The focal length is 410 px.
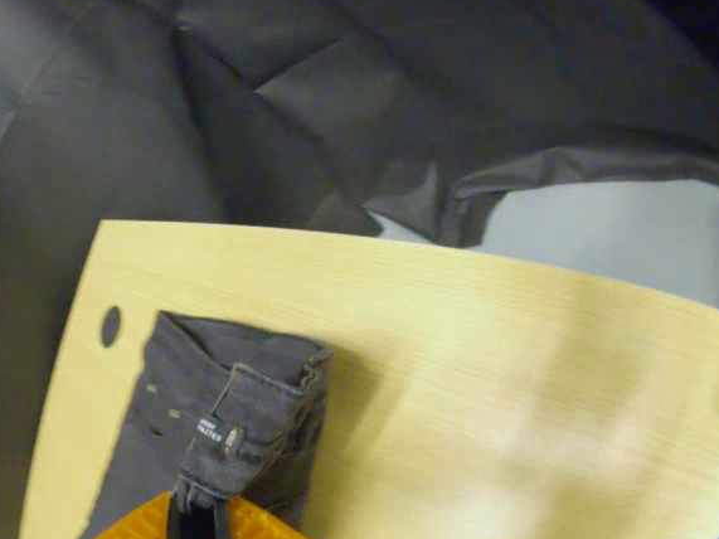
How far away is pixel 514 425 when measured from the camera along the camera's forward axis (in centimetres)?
20.1

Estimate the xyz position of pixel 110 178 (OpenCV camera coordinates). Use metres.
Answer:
(-0.356, -0.171, 0.517)

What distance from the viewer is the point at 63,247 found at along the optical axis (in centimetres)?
48.4

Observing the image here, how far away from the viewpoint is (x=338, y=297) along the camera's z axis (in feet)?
0.91

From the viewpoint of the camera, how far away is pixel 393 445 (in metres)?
0.23

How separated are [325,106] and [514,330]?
636 mm

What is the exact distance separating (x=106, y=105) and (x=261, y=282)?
43.6 centimetres

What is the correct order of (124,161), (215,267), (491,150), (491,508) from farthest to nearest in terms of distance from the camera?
(491,150) → (124,161) → (215,267) → (491,508)

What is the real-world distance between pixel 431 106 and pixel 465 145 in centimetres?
14.2

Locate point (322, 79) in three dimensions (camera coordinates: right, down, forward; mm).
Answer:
(-30, -375, 651)

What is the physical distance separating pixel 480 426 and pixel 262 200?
2.233ft

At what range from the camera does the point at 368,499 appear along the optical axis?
0.717 ft

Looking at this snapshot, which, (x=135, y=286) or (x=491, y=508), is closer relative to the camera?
(x=491, y=508)

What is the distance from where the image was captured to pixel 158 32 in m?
0.49

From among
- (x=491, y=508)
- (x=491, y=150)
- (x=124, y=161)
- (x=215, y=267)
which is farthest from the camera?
(x=491, y=150)

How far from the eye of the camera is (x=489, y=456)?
0.658 ft

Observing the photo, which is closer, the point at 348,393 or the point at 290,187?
the point at 348,393

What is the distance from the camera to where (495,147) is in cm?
80.7

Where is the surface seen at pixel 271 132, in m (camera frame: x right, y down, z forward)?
(-0.146, -0.299, 0.737)

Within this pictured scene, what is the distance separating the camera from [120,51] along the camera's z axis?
1.511 feet

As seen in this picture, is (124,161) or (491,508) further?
(124,161)

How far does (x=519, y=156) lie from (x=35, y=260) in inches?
36.69

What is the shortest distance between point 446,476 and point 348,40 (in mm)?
649
